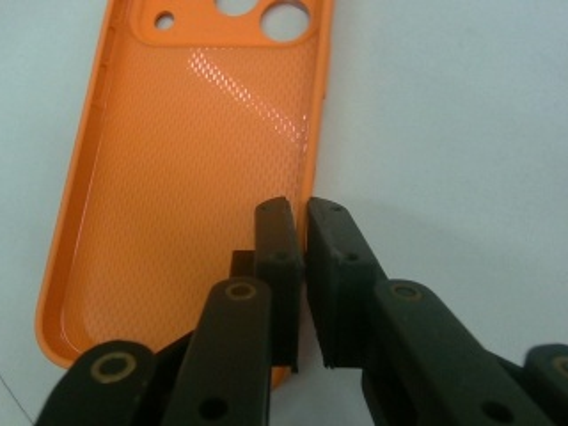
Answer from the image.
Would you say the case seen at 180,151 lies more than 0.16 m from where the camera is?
no

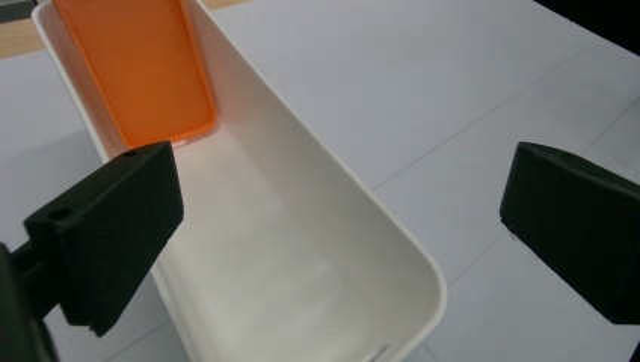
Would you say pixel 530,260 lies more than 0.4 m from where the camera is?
no

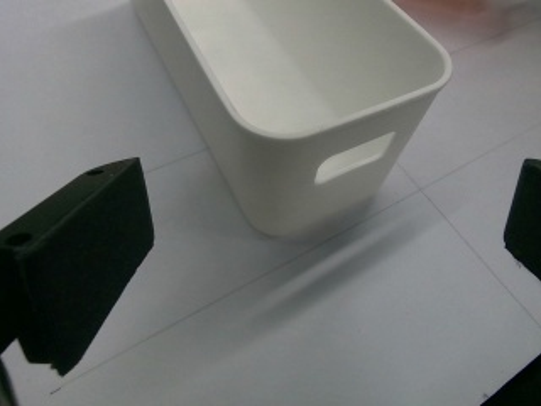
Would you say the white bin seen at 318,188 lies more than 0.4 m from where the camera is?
no

